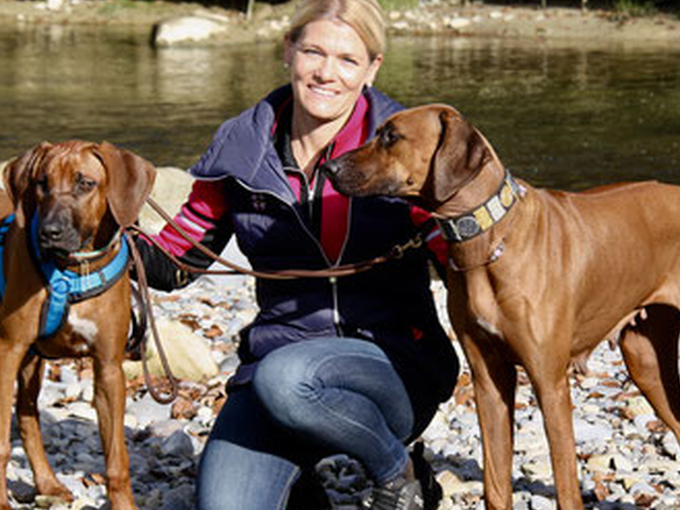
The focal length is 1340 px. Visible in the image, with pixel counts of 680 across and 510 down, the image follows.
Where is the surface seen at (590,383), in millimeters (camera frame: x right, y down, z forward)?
(1102, 564, 5910)

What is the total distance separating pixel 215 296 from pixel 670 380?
11.8 ft

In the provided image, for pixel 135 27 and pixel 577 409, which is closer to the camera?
pixel 577 409

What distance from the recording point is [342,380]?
410 centimetres

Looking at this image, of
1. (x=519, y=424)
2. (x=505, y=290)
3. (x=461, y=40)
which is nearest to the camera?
(x=505, y=290)

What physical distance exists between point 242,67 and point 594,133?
650 centimetres

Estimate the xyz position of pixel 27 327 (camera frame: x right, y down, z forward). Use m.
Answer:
(-0.89, 0.21, 3.83)

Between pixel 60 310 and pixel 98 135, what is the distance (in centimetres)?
968

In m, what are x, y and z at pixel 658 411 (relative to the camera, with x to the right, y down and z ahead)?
(1.01, 0.50, 4.27)

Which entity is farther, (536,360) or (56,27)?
(56,27)

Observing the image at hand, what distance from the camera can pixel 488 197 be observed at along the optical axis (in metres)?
3.63

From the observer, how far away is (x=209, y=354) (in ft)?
19.5

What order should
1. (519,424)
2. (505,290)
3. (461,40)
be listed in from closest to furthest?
(505,290)
(519,424)
(461,40)

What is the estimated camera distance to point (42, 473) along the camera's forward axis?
171 inches

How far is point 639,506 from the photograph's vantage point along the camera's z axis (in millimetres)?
4450

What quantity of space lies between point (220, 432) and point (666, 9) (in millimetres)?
17627

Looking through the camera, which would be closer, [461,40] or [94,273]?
[94,273]

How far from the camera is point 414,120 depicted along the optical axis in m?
3.73

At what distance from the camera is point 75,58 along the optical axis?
1893cm

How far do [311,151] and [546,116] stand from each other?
32.0 ft

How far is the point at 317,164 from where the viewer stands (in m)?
4.23

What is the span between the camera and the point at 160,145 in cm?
1257

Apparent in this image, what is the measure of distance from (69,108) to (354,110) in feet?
36.1
